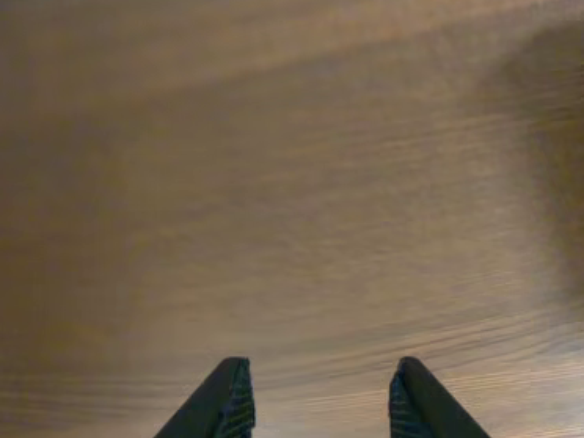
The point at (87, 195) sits 48.0 cm from the camera.
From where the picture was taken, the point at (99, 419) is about 46.3 cm away.
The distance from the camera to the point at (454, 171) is 40.3 cm.
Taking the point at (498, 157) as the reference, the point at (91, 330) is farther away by 7.5 cm.
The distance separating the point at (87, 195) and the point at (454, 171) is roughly 32.7 cm.
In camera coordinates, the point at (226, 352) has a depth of 43.9 cm.
